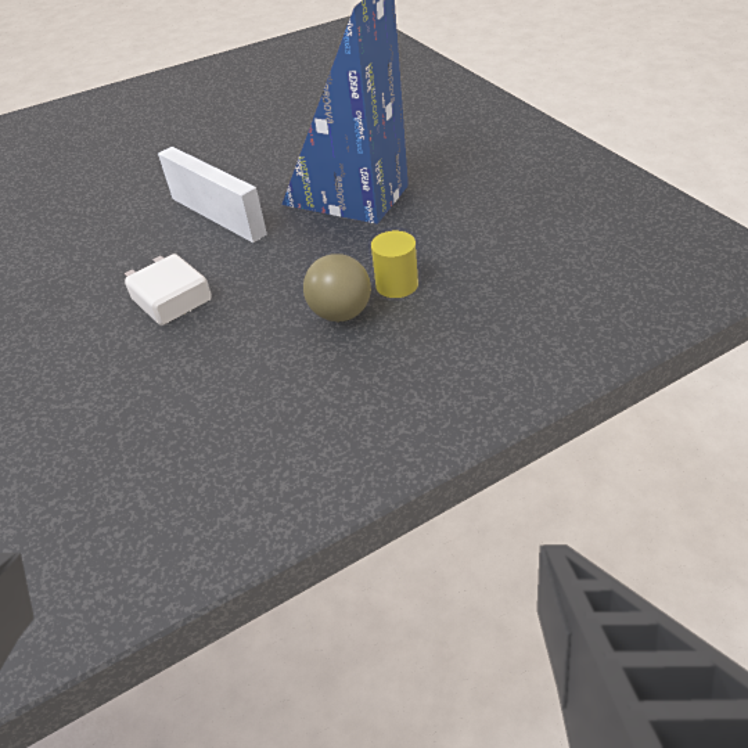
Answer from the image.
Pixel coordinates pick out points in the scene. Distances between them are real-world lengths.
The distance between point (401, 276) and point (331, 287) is 54mm.
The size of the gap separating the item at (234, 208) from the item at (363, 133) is 35mm.
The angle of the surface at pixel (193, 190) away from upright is 0°.
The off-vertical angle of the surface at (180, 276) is 90°.
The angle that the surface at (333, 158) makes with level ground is 90°.
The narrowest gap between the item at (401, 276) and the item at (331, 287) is 10mm.
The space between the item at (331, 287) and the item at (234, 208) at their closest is 89mm.
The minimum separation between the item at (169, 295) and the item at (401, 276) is 111mm.
